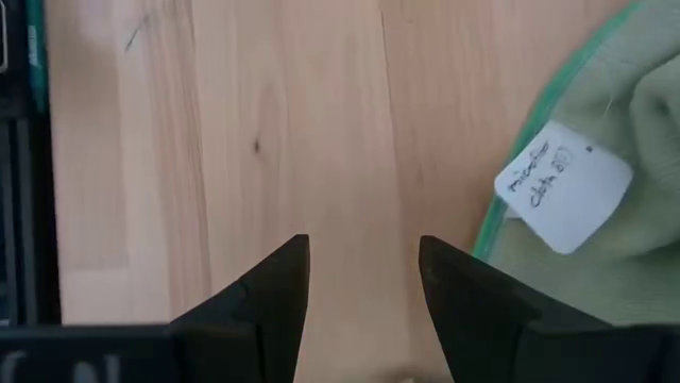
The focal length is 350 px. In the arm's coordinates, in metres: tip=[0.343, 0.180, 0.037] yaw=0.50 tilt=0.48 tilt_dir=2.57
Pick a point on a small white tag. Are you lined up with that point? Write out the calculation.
Small white tag: at (563, 184)
Going straight down, the gripper lands at: (388, 237)
Gap right in the picture ≈ 0.065 m
Gap up in the picture ≈ 0.021 m
Picture right, in the arm's axes = (cos(yaw), sin(yaw)) = (cos(0.50), sin(0.50)) = (0.878, 0.479)
Picture up, in the arm's axes = (-sin(yaw), cos(yaw)) = (-0.479, 0.878)
Move = gap right × picture right + gap up × picture up = 0.065 × (0.878, 0.479) + 0.021 × (-0.479, 0.878) = (0.047, 0.050) m
New position = tip + move = (0.343, 0.180) + (0.047, 0.050) = (0.390, 0.230) m
Length of the move = √(0.047² + 0.050²) = 0.069 m
Lined up (within 0.02 m)? 0.069 ≥ 0.02, so no
